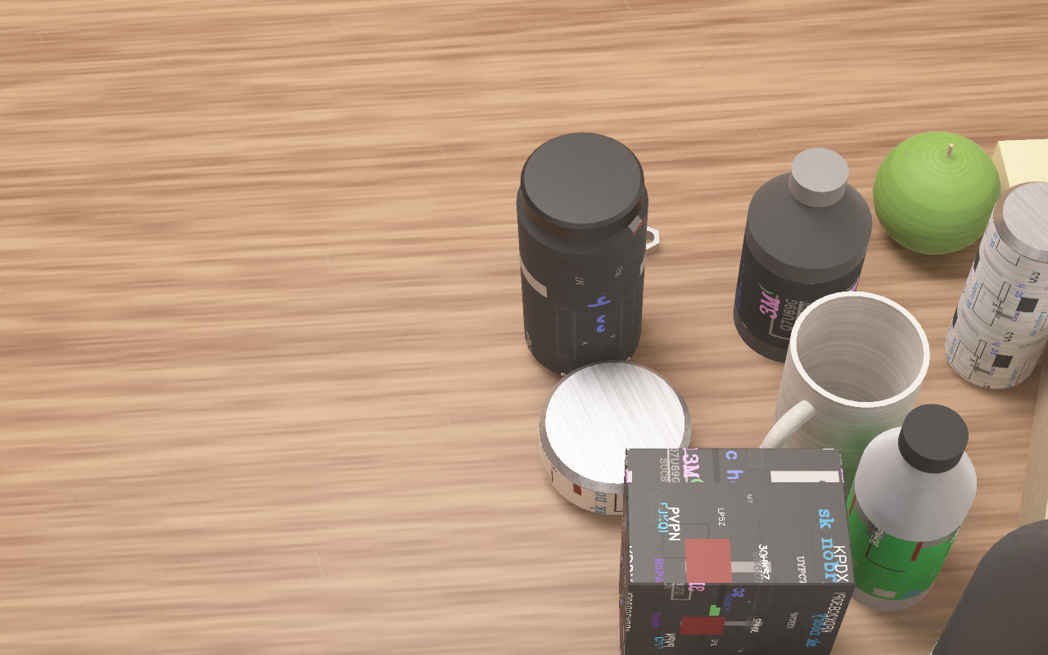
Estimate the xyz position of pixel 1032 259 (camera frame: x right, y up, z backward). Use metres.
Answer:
(0.260, 0.035, -0.758)

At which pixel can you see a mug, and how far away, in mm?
[848, 366], 836 mm

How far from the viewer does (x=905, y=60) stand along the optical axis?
3.312 ft

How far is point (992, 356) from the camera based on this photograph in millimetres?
835

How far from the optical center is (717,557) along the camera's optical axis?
64.1 centimetres

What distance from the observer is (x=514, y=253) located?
932mm

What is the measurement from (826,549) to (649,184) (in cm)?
37.2

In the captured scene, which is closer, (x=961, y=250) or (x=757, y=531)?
(x=757, y=531)

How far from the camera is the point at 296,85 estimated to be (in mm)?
1016

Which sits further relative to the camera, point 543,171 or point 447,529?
point 447,529

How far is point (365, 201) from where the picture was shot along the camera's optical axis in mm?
959

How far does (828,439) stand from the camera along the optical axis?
2.548 ft

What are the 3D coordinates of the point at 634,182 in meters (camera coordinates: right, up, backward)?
(0.057, 0.075, -0.769)

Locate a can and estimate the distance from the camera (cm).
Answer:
[1005,295], 79.0 cm

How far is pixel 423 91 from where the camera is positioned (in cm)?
100.9

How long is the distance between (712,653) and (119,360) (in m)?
0.410

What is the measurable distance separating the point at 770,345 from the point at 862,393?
60 millimetres

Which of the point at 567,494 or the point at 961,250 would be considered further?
the point at 961,250

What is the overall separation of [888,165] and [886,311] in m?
0.144
